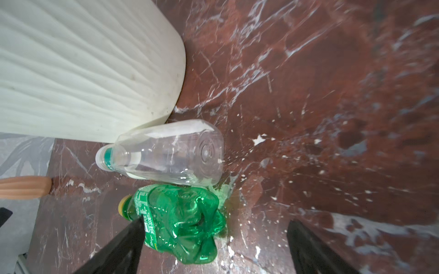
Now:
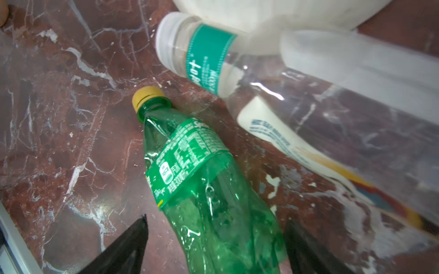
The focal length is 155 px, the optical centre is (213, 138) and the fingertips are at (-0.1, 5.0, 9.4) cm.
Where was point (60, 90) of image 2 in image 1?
[78, 211]
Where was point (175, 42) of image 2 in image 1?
[101, 160]
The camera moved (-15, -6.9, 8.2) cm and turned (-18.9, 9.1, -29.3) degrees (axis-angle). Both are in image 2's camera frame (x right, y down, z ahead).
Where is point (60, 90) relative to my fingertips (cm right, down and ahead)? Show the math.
In image 1: (78, 211)
Lens distortion: small
Corrected for the turn = (78, 211) rotated by (18.9, -9.1, 29.3) degrees = (23, 74)
Shift in x = 23 - 60 = -37 px
Pixels from centre = 23 - 213 = -190 px
Depth = (focal length · move right - pixels from centre · move ahead) / shift = (155 · (-15) - (-190) · 8.2) / (-37) = (-2325 - (-1558)) / (-37) = -767 / (-37) = 20.7 cm
Right of the camera ≈ -20.5 cm
Down from the camera ≈ -6.1 cm
Offset = (right, down, depth) - fingertips = (-20.5, -6.1, 20.7) - (-0.1, 5.0, 9.4) = (-20.4, -11.1, 11.3) cm
Between the fingers? no
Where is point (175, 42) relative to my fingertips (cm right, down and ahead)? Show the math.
In image 1: (101, 160)
Lens distortion: small
Corrected for the turn = (101, 160) rotated by (18.9, -9.1, 29.3) degrees = (67, 31)
Shift in x = 67 - 175 = -108 px
Pixels from centre = 67 - 213 = -146 px
Depth = (focal length · move right - pixels from centre · move ahead) / shift = (155 · (-15) - (-146) · 8.2) / (-108) = (-2325 - (-1197.2)) / (-108) = -1127.8 / (-108) = 10.4 cm
Right of the camera ≈ -2.6 cm
Down from the camera ≈ -6.0 cm
Offset = (right, down, depth) - fingertips = (-2.6, -6.0, 10.4) - (-0.1, 5.0, 9.4) = (-2.5, -11.0, 1.0) cm
Between the fingers? no
